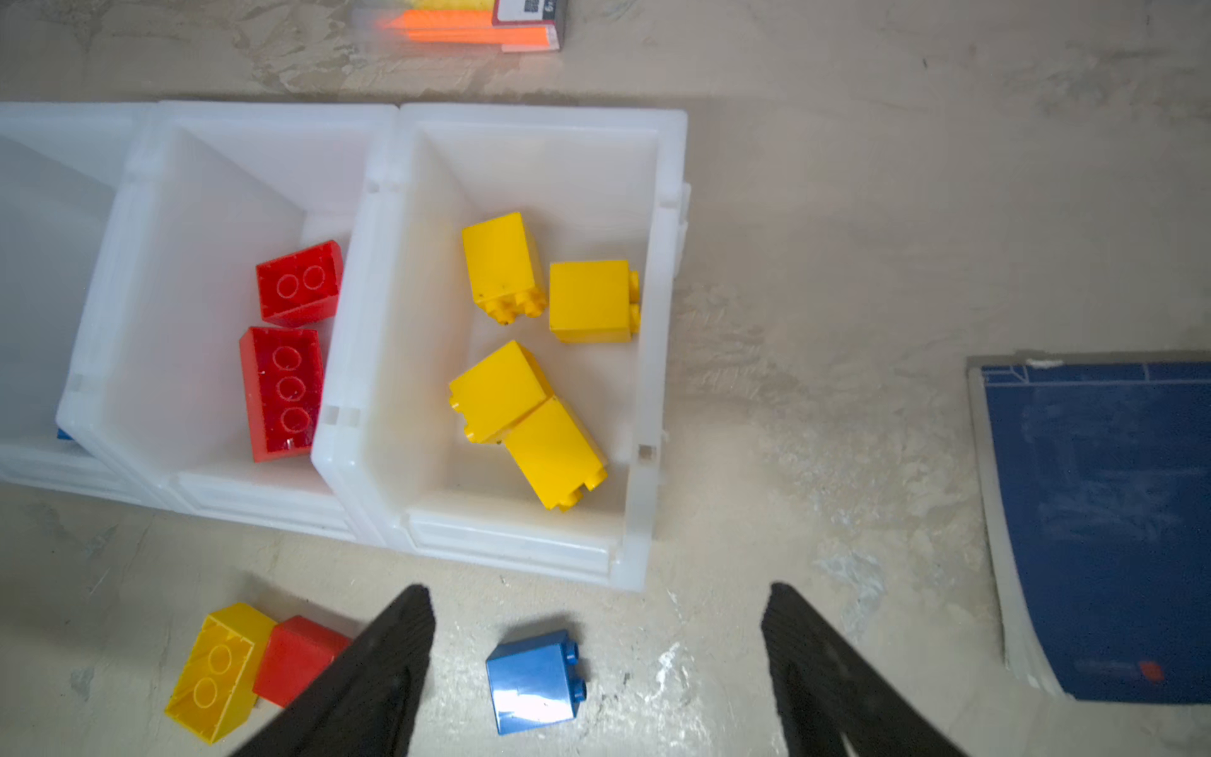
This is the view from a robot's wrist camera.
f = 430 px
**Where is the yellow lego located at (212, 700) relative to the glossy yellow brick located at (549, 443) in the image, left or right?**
Left.

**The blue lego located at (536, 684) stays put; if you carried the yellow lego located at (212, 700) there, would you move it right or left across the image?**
Right.

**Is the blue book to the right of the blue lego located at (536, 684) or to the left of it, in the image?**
Right.

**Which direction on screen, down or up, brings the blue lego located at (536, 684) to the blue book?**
Up.

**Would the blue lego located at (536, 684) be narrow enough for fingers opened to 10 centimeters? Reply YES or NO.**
YES.

